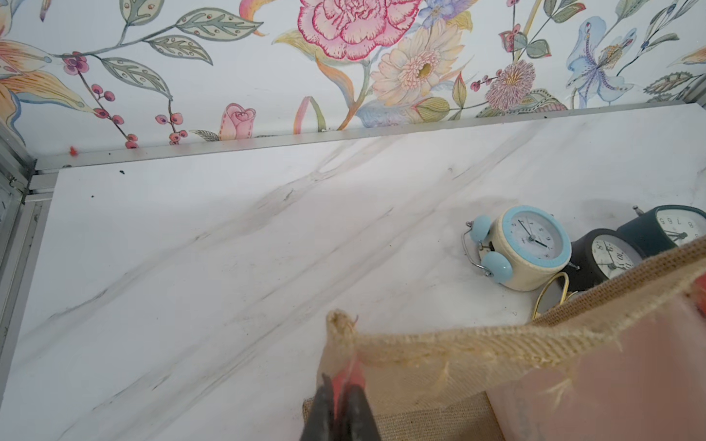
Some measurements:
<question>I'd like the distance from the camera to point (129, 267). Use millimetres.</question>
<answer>The depth is 333 millimetres.</answer>
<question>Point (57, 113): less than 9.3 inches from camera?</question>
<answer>no</answer>
